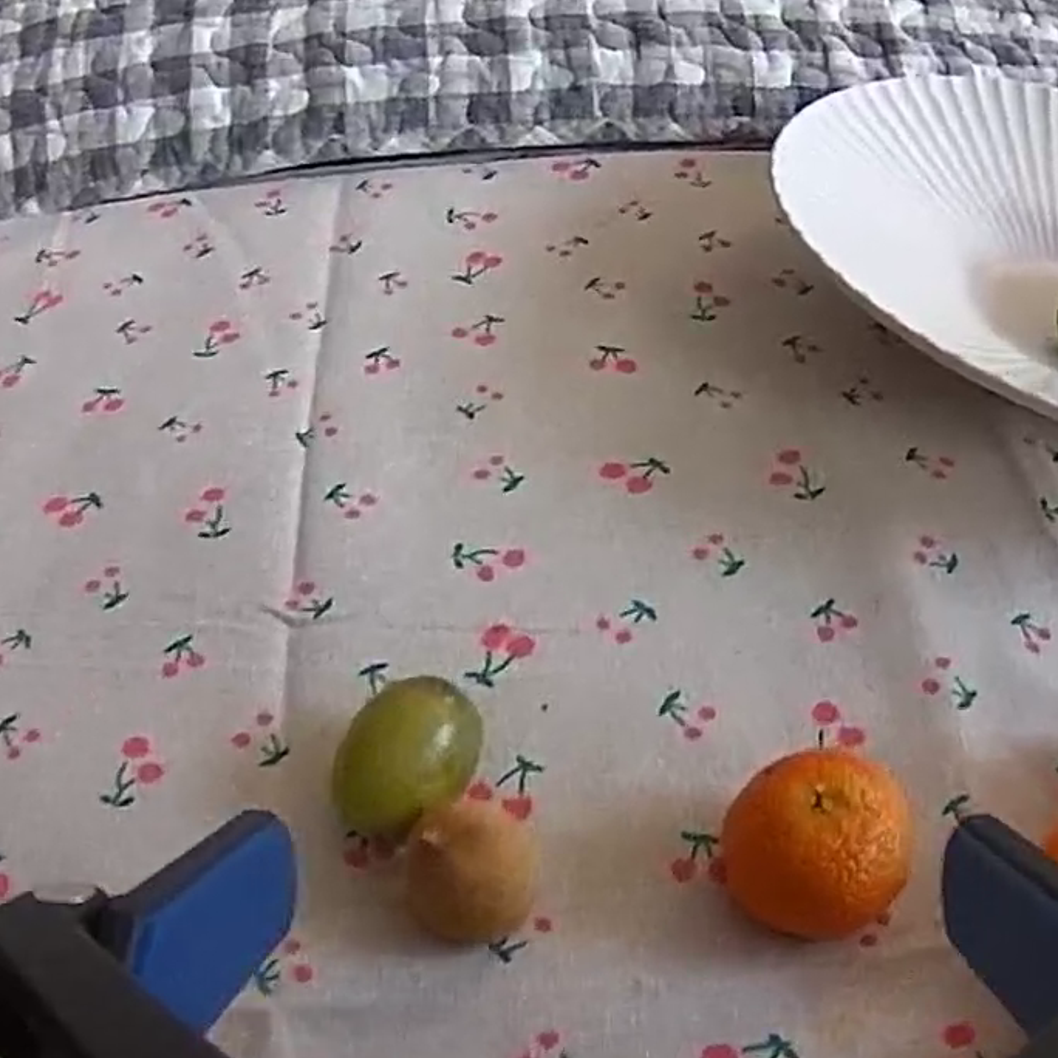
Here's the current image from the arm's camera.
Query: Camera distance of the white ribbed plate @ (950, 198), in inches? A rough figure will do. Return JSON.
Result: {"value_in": 15}
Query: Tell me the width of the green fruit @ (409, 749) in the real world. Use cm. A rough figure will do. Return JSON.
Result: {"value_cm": 4}
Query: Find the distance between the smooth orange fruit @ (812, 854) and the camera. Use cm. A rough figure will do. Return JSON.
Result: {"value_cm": 20}
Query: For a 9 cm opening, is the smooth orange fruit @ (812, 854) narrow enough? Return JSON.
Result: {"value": true}
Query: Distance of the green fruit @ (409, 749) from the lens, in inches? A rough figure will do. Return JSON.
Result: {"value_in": 9}
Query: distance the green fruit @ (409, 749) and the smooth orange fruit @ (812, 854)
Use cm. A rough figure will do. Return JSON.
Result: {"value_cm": 8}
